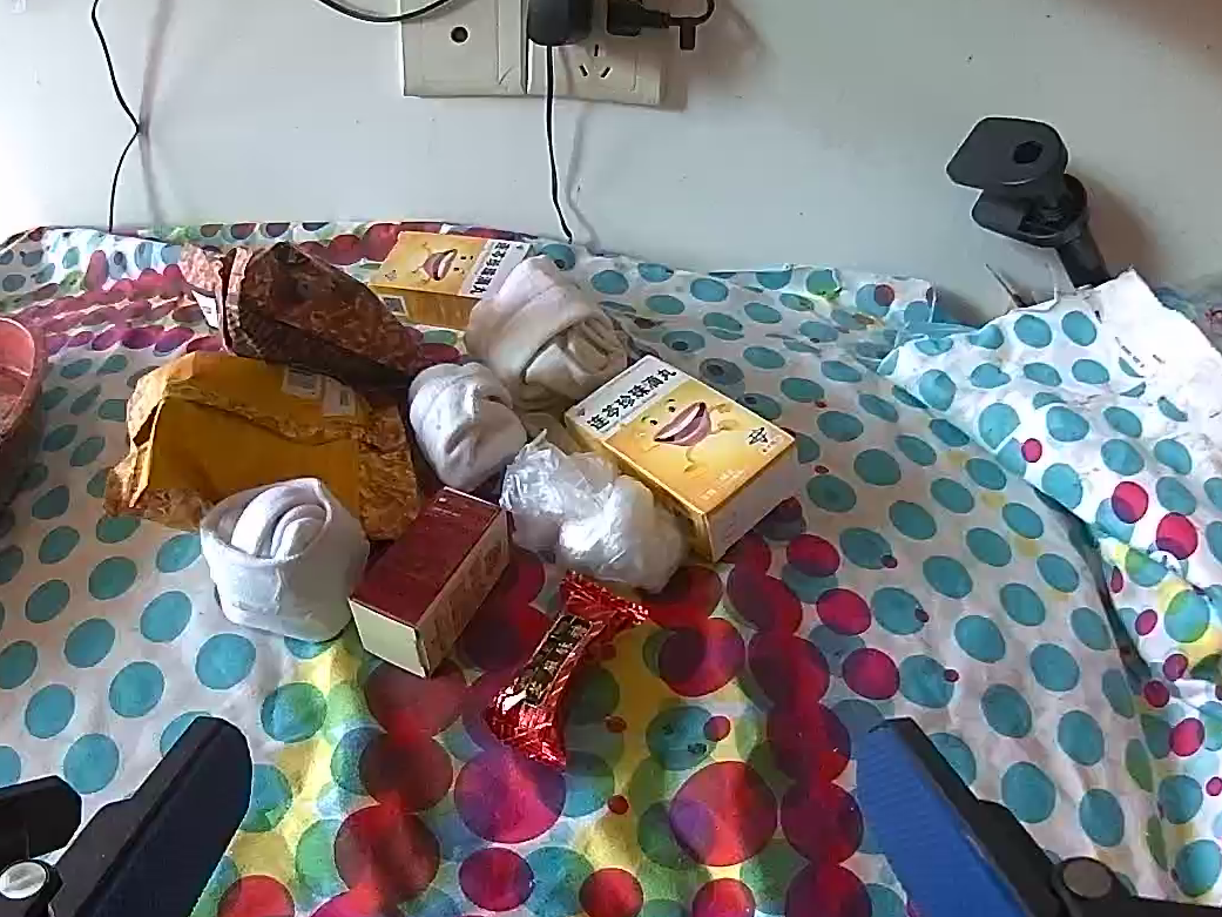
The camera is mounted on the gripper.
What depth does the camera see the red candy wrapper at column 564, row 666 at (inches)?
8.8 inches or so.
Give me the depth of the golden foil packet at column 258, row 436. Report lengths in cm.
Depth: 28.6 centimetres.
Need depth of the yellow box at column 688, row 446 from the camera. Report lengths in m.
Roughly 0.273 metres.
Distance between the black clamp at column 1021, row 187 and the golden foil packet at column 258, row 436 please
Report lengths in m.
Around 0.403 metres.
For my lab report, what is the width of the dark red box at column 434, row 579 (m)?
About 0.038 metres, judging by the image.
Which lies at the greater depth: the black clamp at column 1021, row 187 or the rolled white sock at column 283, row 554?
That would be the black clamp.
